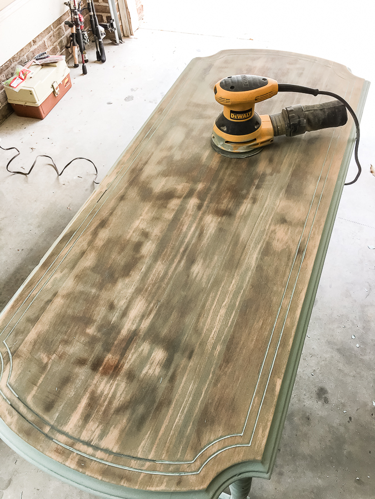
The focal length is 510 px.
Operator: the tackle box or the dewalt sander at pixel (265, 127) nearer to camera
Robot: The dewalt sander.
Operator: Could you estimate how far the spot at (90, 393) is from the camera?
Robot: 0.880 metres.
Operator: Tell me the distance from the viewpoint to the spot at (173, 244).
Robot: 1.043 metres.
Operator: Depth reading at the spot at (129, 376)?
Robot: 0.892 metres.
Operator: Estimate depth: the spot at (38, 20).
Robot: 2.143 metres.
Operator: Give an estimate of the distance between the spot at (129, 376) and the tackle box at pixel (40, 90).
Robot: 1.500 metres.
